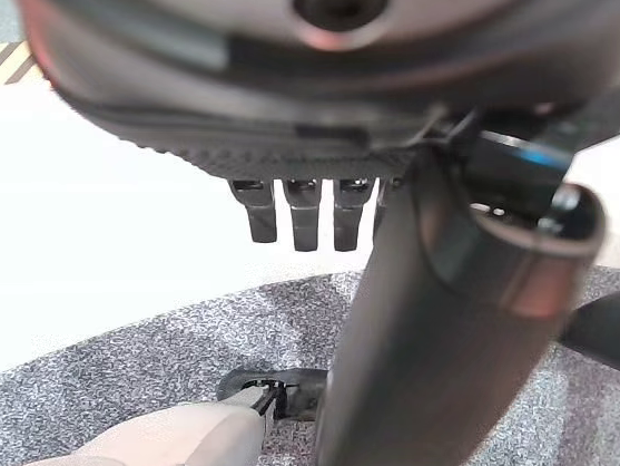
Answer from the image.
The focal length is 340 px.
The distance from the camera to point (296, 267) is 49.9 cm.
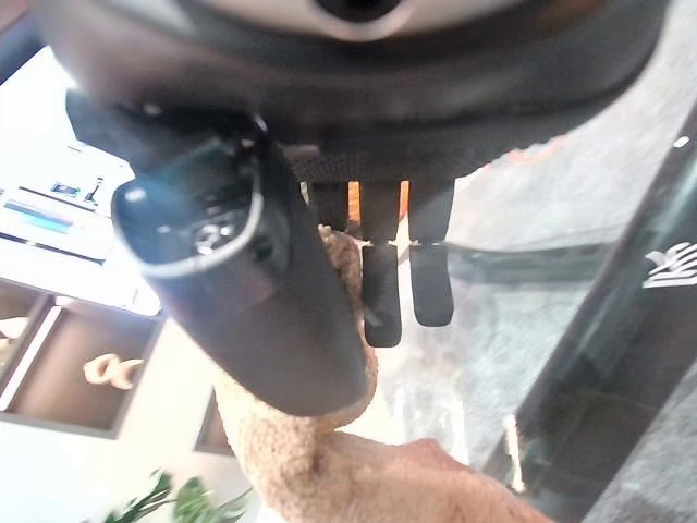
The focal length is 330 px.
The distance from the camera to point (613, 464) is 19.8 cm.
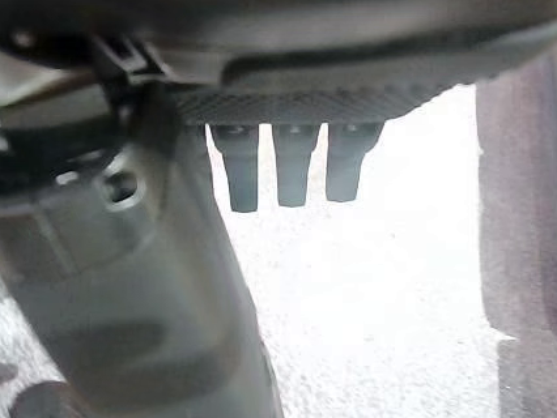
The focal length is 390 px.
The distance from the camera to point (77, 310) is 5.9 cm.
